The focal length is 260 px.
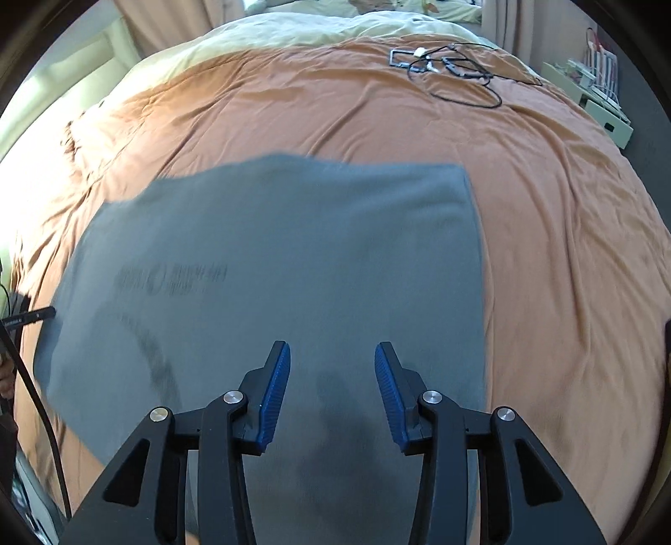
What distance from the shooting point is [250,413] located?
2.91 inches

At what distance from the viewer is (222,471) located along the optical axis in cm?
4.8

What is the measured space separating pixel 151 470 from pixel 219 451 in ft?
0.07

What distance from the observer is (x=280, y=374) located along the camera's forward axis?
0.333 feet

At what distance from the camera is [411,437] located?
0.07m

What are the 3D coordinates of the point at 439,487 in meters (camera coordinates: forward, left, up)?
(0.043, -0.024, -0.046)

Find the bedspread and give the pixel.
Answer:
(545,210)

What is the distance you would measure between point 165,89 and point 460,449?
0.91 meters

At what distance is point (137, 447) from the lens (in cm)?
5.0

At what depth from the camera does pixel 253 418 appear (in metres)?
0.07

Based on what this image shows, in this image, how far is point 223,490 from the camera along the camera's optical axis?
43 mm

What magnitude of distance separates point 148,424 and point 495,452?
0.342ft

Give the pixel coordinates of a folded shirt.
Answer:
(294,260)

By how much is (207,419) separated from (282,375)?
1.63 inches

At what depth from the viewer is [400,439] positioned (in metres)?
0.07

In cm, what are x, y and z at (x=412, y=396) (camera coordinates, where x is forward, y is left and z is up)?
(8.0, -2.6, -3.8)
